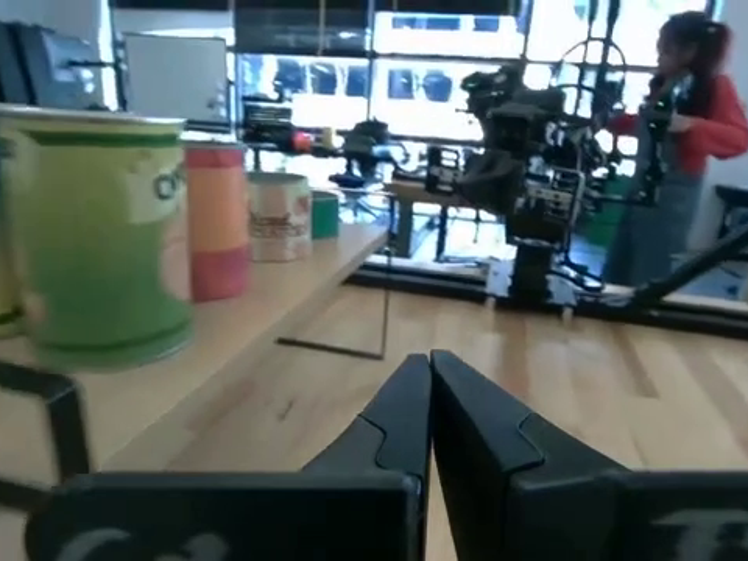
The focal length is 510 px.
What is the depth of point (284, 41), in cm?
412.0
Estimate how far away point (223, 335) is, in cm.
24.9
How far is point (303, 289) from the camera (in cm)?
32.1
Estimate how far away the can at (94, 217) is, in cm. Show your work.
Real size: about 9.7 cm
Opposite edges: (88, 113), (103, 366)
Size in the image = sqrt((103 - 88)^2 + (366 - 113)^2) = 253 px
Depth = focal length * real size / size in the image = 510 * 9.7 / 253 = 19.6 cm
